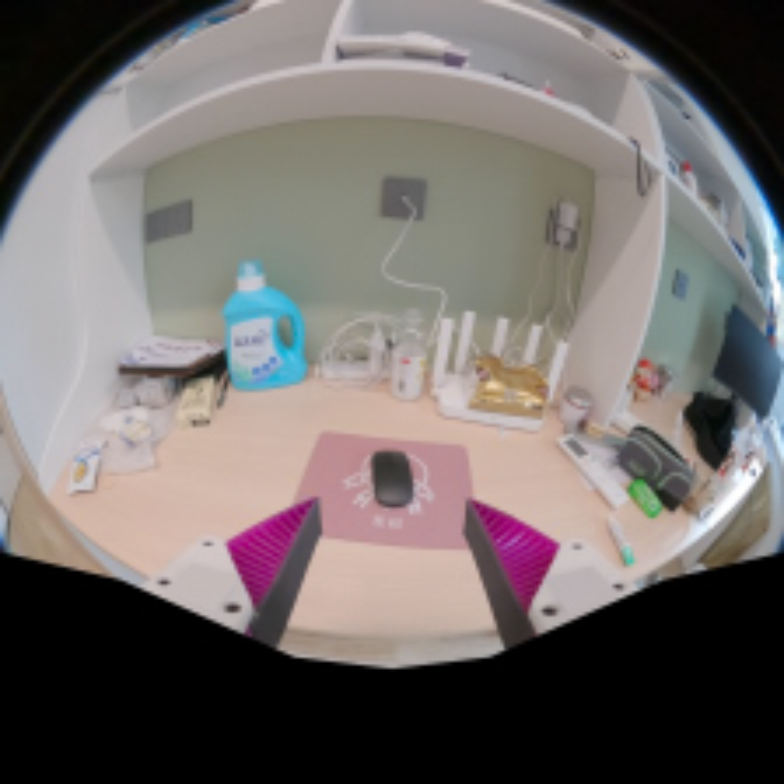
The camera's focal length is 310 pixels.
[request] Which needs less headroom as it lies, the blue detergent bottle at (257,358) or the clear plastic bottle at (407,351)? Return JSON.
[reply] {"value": "clear plastic bottle"}
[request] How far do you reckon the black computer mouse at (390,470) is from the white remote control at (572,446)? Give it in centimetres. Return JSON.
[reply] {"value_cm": 36.0}
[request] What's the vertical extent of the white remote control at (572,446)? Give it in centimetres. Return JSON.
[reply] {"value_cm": 2.4}
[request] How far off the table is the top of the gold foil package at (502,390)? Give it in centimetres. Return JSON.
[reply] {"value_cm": 11.1}
